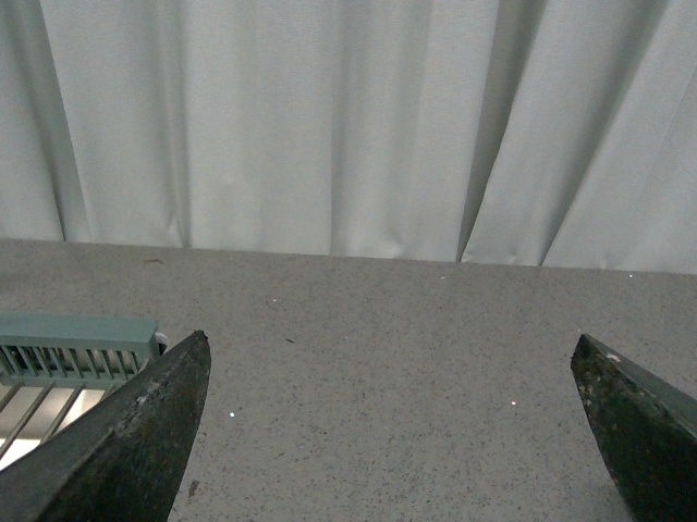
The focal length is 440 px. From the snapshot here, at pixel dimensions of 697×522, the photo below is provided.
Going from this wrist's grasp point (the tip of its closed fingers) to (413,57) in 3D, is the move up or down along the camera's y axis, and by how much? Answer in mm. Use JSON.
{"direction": "up", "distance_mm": 259}

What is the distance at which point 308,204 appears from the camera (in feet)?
1.97

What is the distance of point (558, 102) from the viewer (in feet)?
1.72

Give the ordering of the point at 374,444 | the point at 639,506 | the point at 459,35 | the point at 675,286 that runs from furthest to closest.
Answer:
1. the point at 675,286
2. the point at 459,35
3. the point at 374,444
4. the point at 639,506

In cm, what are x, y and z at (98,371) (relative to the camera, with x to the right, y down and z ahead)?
(-28.0, 11.7, 48.4)

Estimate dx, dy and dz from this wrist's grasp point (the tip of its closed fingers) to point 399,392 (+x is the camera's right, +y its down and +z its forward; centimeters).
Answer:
(4.1, 10.7, 33.5)

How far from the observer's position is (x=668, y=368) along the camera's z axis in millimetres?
494

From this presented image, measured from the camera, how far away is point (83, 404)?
448 millimetres

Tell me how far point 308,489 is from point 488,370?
230mm

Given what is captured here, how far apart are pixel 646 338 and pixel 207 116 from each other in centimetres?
60.8

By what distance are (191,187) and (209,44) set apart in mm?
185

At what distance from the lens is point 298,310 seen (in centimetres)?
53.4

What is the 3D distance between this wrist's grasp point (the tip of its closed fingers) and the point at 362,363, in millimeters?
375

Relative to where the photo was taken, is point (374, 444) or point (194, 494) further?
point (374, 444)

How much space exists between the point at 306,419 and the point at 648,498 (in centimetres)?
35.2

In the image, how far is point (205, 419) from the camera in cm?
39.7

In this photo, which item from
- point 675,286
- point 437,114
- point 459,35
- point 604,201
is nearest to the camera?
point 459,35

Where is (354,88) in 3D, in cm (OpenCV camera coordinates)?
(0.7, -21.6, 52.2)

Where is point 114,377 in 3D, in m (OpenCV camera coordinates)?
(-0.261, 0.124, 0.482)

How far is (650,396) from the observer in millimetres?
77

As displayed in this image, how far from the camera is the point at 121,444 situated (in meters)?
0.07

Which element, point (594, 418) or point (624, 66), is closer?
point (594, 418)

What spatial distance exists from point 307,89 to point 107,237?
0.37m

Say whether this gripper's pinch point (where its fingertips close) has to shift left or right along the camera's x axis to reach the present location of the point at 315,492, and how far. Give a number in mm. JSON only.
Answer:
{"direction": "left", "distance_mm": 37}

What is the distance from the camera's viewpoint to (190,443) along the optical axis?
89mm

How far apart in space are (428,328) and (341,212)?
0.21m

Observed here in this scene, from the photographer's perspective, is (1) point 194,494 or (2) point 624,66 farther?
(2) point 624,66
